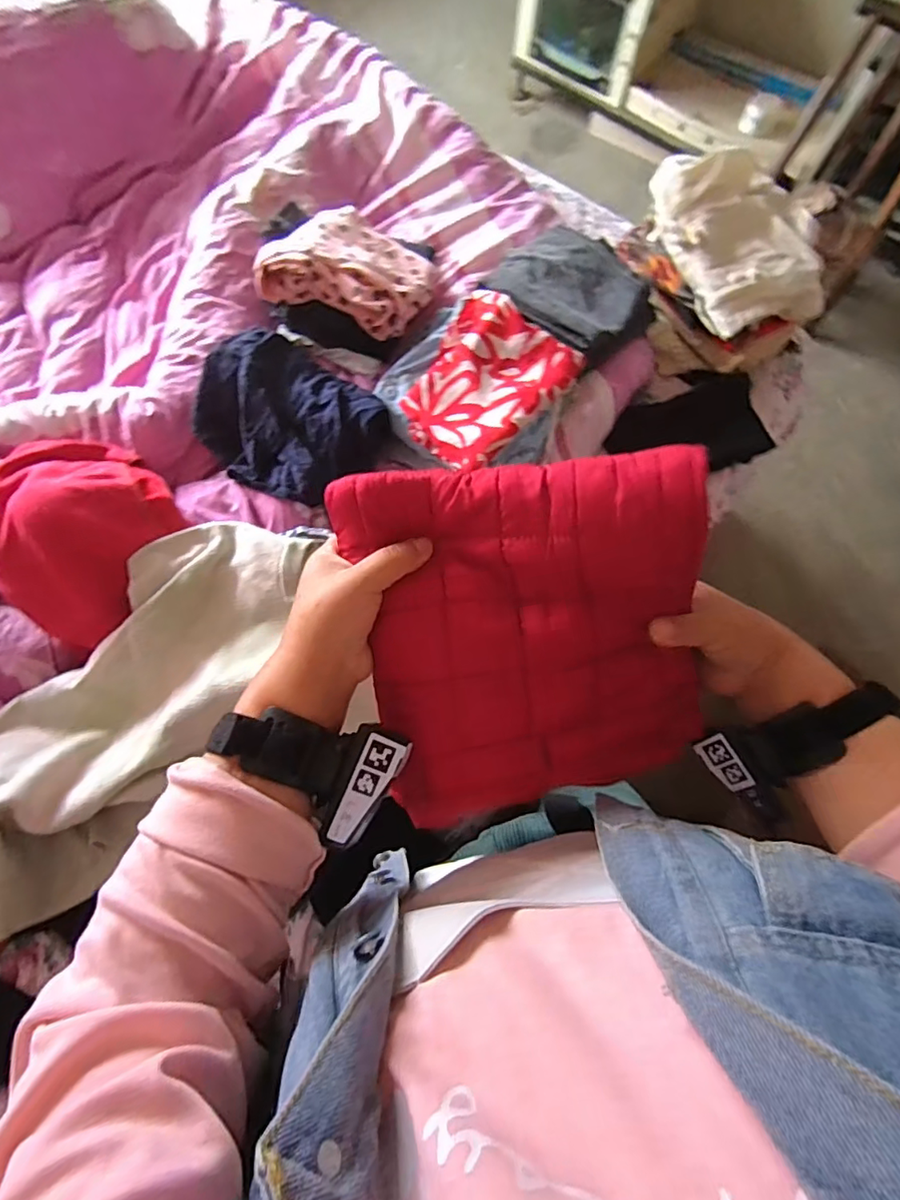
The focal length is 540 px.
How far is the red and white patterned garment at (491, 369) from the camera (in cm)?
72.5
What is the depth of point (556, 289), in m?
0.78
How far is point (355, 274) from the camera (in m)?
0.73
